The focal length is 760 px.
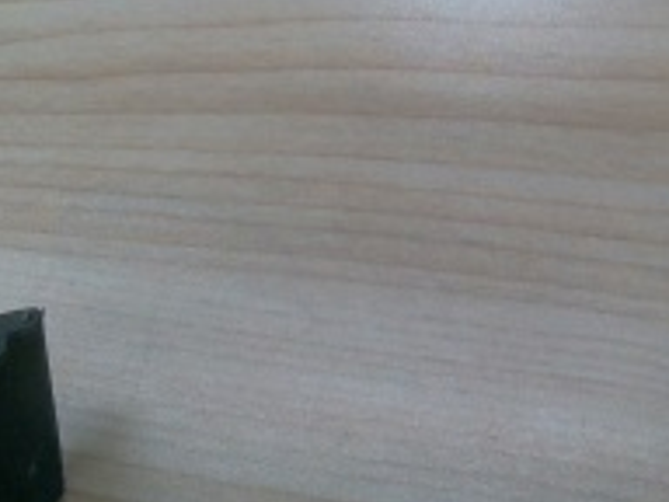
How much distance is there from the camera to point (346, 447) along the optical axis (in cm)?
9.5

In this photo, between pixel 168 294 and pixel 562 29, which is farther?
pixel 562 29

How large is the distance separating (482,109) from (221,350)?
5.6 cm

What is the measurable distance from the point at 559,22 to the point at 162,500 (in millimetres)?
99

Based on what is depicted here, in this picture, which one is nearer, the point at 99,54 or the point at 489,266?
the point at 489,266

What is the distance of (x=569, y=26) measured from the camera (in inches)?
5.11

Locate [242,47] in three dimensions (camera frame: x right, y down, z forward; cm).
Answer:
(-1.5, -3.4, 12.9)

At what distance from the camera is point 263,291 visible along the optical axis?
107mm

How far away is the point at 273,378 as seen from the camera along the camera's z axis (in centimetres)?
10.0

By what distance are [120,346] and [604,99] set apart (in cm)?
8.4

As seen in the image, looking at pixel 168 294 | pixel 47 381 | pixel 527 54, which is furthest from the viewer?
pixel 527 54

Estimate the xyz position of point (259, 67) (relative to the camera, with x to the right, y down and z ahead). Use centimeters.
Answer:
(-1.2, -3.0, 12.7)

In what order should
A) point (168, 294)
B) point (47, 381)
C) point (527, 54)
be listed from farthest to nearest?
point (527, 54) → point (168, 294) → point (47, 381)

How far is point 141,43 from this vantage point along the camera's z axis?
0.130 metres

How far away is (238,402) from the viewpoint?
9.9cm

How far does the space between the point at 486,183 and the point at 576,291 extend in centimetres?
2.1

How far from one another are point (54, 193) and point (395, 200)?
0.051 m

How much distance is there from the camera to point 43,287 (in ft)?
0.354

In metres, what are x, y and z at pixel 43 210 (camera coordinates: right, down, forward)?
(-0.043, -0.006, 0.114)

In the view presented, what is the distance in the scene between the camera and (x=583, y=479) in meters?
0.093

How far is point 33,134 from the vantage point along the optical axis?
12.2 centimetres

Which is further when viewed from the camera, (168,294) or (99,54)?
(99,54)

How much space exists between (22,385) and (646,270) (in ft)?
0.271
